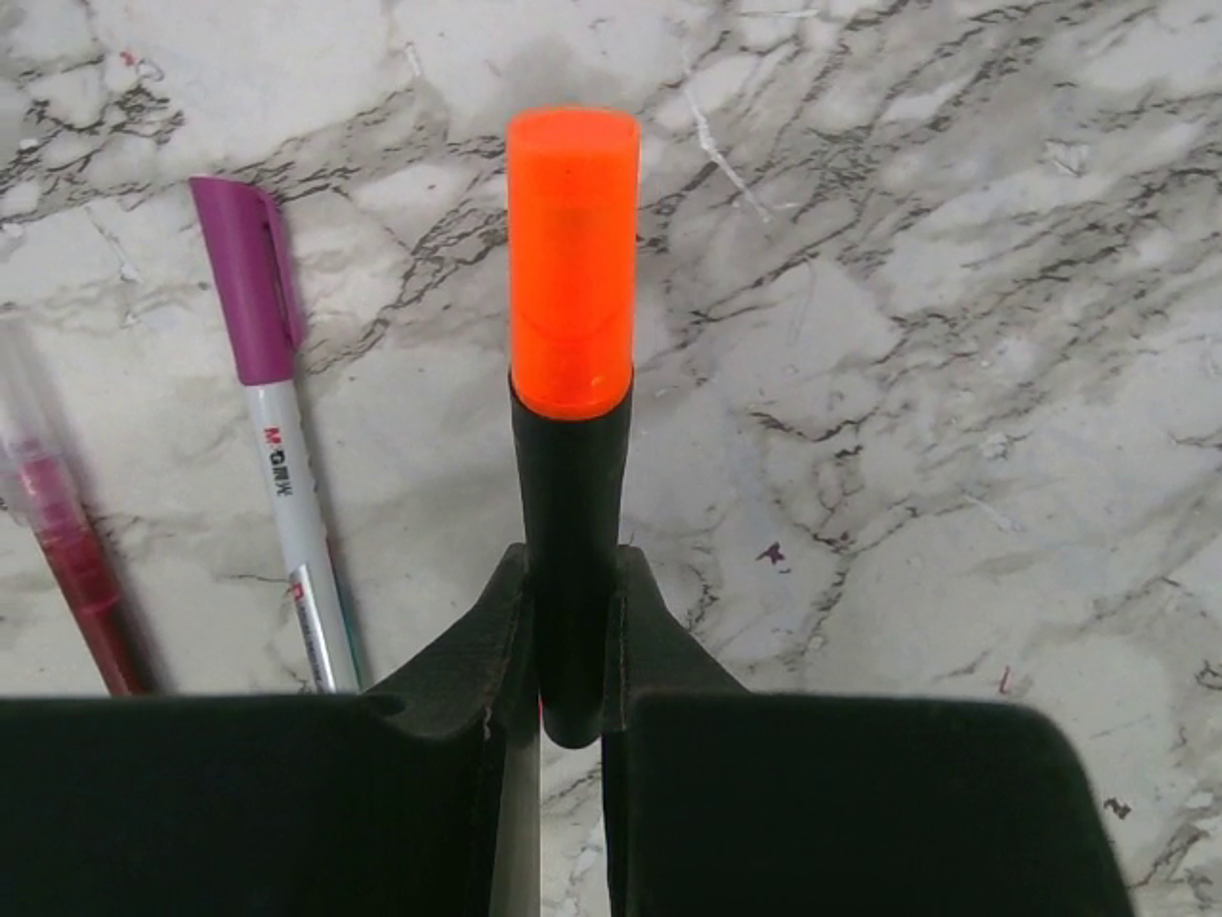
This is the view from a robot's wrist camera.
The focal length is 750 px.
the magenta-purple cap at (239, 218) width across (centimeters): 1.5
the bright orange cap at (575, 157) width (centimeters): 1.4
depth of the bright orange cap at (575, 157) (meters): 0.080
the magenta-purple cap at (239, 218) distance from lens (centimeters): 14.9
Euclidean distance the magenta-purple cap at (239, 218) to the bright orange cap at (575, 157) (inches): 4.0
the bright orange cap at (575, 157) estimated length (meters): 0.037
